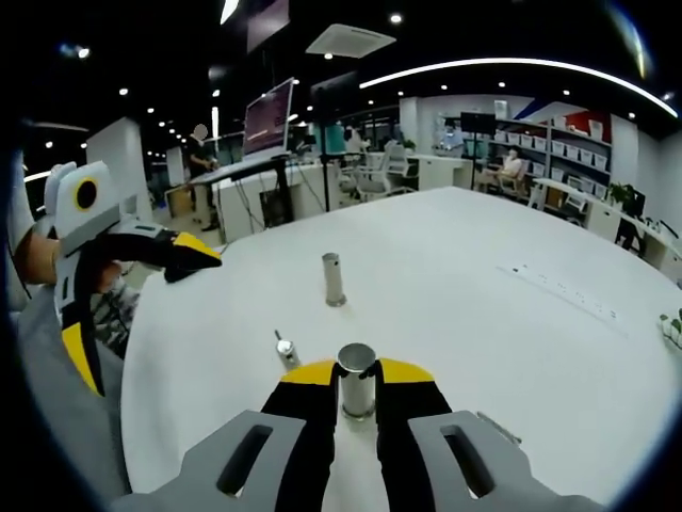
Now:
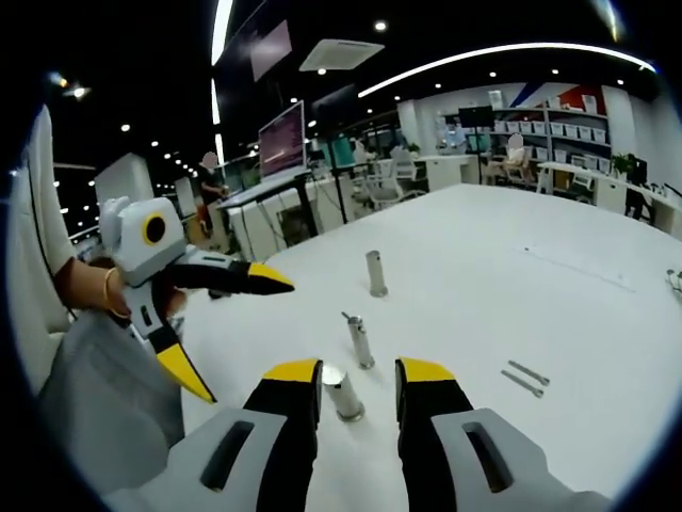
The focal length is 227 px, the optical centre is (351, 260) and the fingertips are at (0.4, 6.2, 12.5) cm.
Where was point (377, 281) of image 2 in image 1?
[334, 288]
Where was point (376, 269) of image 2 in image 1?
[334, 275]
